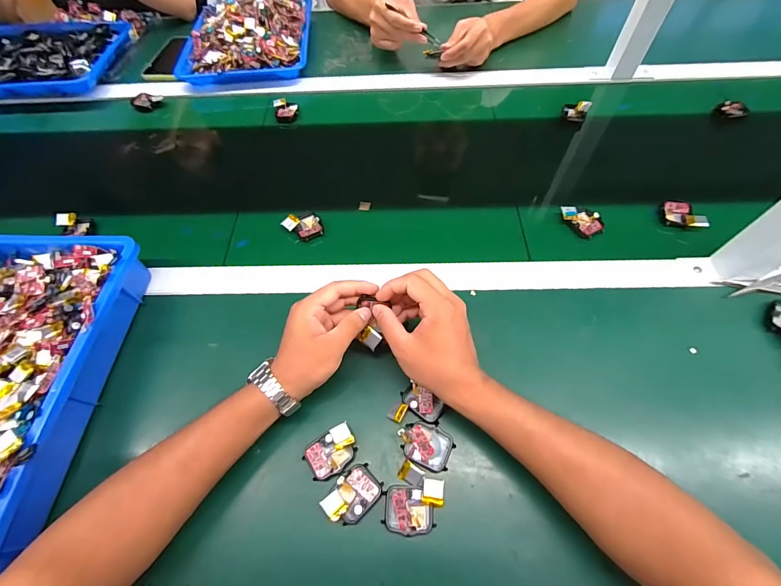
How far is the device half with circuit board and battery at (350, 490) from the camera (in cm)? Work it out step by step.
Opposite edges: (372, 474), (330, 520)
Real size ~ 5.8 cm
Size in pixels = sqrt((372 - 330)**2 + (520 - 474)**2) = 62 px
Focal length ~ 360 px
Distance = focal length * real size / size in pixels = 360 * 5.8 / 62 = 33.7 cm
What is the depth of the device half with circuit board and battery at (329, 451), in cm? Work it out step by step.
Opposite edges: (308, 466), (355, 439)
Real size ~ 5.3 cm
Size in pixels = sqrt((355 - 308)**2 + (466 - 439)**2) = 54 px
Distance = focal length * real size / size in pixels = 360 * 5.3 / 54 = 35.3 cm
